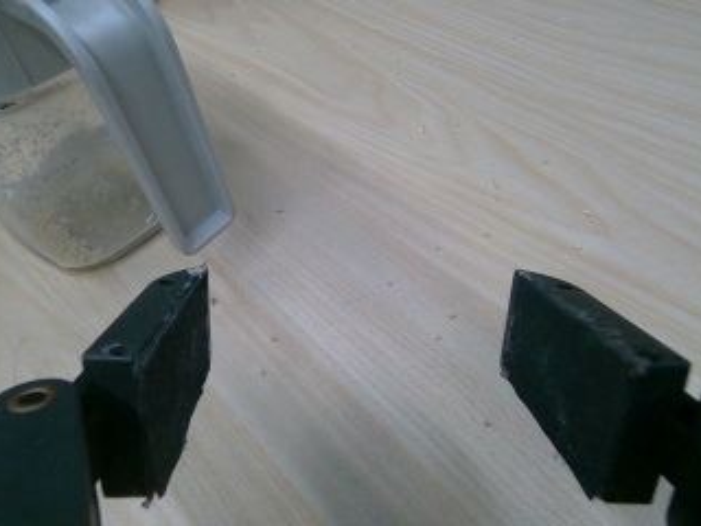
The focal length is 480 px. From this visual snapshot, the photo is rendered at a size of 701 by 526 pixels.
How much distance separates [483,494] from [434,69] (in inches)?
7.50

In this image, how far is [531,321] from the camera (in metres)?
0.09

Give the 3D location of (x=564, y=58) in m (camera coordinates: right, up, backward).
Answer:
(0.102, 0.099, -0.237)

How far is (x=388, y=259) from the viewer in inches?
6.47

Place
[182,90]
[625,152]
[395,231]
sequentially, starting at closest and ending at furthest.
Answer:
[182,90]
[395,231]
[625,152]

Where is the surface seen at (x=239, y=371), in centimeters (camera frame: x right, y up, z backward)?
(-3.3, -3.2, -14.0)

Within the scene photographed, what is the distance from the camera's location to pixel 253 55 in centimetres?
25.0

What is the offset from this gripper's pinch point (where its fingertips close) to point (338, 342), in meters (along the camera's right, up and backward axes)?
(-0.003, -0.018, -0.032)

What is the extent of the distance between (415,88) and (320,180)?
0.243 ft

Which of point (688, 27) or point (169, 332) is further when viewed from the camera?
point (688, 27)

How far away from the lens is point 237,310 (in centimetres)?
15.3

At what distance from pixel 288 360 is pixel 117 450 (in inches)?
3.10

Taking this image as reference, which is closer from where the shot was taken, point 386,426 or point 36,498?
point 36,498

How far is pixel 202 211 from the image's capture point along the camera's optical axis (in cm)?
13.8

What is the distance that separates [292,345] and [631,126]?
166mm

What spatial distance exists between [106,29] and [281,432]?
10.7cm

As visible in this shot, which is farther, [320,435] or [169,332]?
[320,435]

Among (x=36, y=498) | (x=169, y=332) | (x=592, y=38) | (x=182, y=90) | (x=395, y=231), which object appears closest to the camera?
(x=36, y=498)

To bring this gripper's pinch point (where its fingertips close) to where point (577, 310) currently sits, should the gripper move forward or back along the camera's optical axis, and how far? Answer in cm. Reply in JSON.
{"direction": "back", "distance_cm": 3.3}

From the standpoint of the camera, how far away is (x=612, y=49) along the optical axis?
0.790 ft

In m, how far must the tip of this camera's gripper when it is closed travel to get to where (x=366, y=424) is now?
0.04

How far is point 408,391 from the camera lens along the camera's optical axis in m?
0.14

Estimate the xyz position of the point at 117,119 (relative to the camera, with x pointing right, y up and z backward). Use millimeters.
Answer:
(-52, 32, -103)

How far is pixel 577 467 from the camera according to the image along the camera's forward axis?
0.254 feet

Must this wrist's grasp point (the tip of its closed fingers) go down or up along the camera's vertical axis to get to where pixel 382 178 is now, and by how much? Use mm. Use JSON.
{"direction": "up", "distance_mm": 40}

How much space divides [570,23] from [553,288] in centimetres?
22.7

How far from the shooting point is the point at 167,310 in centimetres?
7.6
